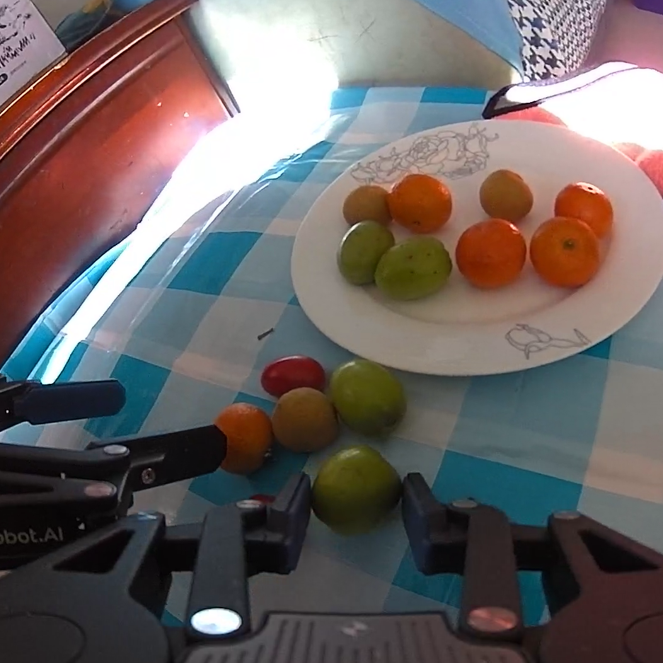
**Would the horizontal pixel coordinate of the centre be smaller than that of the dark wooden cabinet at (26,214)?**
no

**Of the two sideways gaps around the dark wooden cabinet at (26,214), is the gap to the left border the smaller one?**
yes

